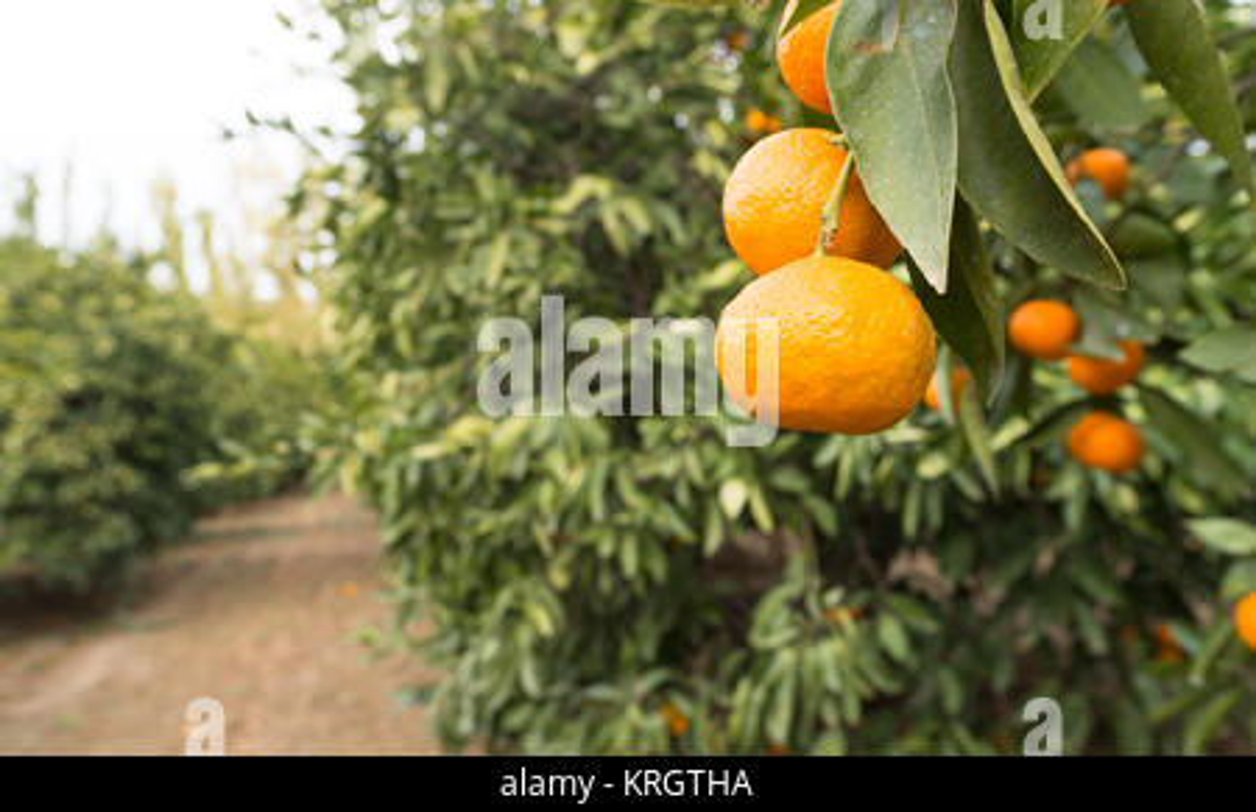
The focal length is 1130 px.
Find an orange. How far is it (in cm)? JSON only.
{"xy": [827, 347], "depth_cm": 33.2}
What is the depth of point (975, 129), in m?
0.35
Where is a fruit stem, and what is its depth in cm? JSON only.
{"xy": [835, 207], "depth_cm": 33.0}
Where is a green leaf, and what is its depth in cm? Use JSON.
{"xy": [969, 305], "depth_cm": 37.2}
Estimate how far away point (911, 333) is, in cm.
33.4
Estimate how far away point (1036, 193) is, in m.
0.33
